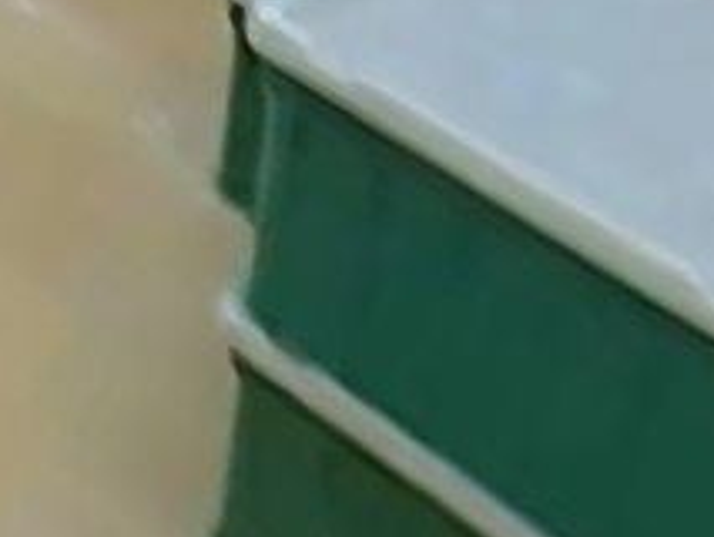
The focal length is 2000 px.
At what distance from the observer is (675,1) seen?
1.853m

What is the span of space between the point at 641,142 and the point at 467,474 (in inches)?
13.15

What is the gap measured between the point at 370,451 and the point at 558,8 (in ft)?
1.421

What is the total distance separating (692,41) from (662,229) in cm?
27.5

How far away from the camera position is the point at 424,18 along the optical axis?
69.23 inches

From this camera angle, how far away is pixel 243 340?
188.0 cm

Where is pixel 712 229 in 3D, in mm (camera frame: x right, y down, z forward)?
(272, -29, 1579)

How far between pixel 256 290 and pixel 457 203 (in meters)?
0.243

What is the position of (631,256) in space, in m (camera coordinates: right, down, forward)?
(0.211, -0.009, 1.578)

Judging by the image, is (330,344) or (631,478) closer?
(631,478)

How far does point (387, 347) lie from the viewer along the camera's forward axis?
70.30 inches

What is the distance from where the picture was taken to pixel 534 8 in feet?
5.894

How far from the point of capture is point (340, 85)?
1686 mm

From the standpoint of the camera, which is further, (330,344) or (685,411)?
(330,344)

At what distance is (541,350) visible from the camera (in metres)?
1.682

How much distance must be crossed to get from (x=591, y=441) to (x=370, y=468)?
269 mm

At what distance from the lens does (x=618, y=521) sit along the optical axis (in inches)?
65.55

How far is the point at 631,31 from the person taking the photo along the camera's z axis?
70.43 inches

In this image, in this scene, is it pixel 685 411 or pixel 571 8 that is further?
pixel 571 8

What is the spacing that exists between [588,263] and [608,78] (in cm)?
19.4

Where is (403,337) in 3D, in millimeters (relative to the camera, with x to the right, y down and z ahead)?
(41, 61, 1776)
